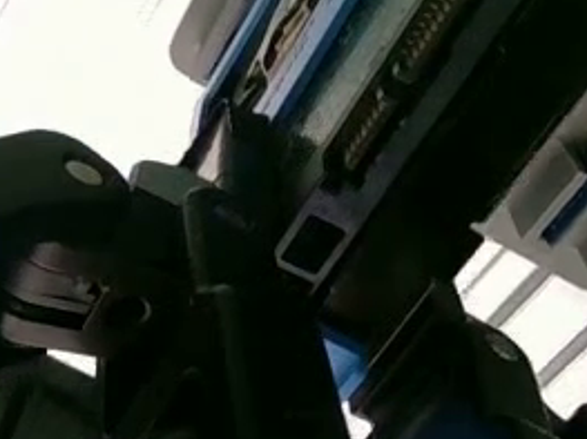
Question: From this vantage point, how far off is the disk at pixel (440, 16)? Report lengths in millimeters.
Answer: 120 millimeters

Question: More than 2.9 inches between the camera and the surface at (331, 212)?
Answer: yes

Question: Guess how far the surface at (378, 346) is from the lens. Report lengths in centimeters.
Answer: 13.5 centimeters

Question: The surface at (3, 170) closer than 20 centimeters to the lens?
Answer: yes

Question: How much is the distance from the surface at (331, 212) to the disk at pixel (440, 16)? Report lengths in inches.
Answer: 1.2 inches

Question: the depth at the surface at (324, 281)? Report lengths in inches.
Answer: 5.1 inches

